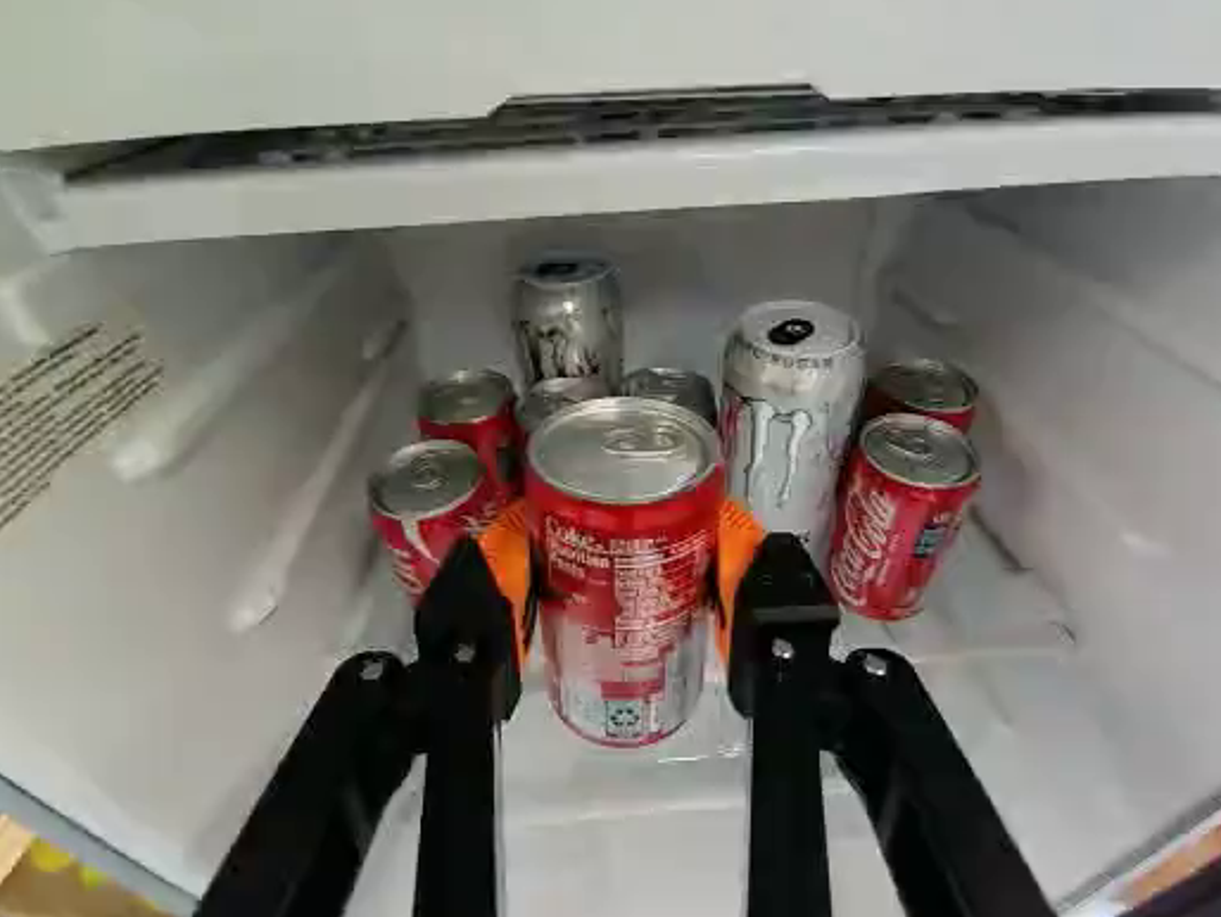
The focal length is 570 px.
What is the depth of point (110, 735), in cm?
16.9
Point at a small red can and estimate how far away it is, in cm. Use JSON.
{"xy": [428, 492], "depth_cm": 25.9}
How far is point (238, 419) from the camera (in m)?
0.238
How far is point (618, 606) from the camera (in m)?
0.157
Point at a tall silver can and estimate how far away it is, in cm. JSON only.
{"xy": [794, 359], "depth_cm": 24.8}
